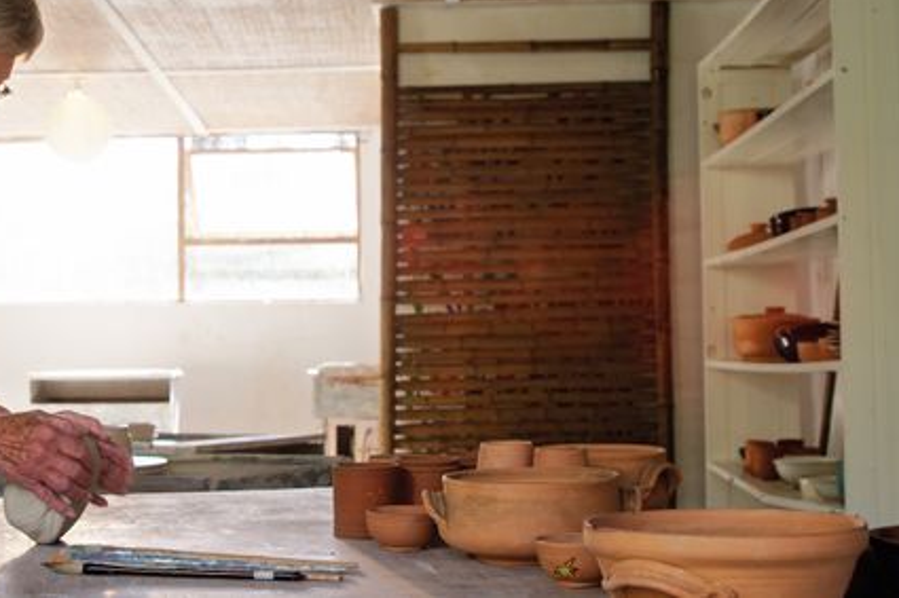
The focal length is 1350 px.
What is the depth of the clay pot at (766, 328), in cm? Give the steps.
Edges: (730, 320), (813, 320)
Actual span ≈ 27.3 cm
Span in the image = 813 - 730 = 83 px
Depth = focal length * actual span / span in the image = 1350 * 27.3 / 83 = 444.0 cm
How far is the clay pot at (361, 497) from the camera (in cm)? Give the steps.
Edges: (365, 461), (365, 539)
Actual span ≈ 12.4 cm
Span in the image = 539 - 461 = 78 px
Depth = focal length * actual span / span in the image = 1350 * 12.4 / 78 = 214.6 cm
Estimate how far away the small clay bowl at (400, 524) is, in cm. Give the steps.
Edges: (366, 527), (434, 527)
Actual span ≈ 10.0 cm
Span in the image = 434 - 366 = 68 px
Depth = focal length * actual span / span in the image = 1350 * 10.0 / 68 = 198.5 cm
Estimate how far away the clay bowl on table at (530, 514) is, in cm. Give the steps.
Edges: (425, 509), (621, 501)
Actual span ≈ 25.5 cm
Span in the image = sqrt((621 - 425)^2 + (509 - 501)^2) = 196 px
Depth = focal length * actual span / span in the image = 1350 * 25.5 / 196 = 175.6 cm
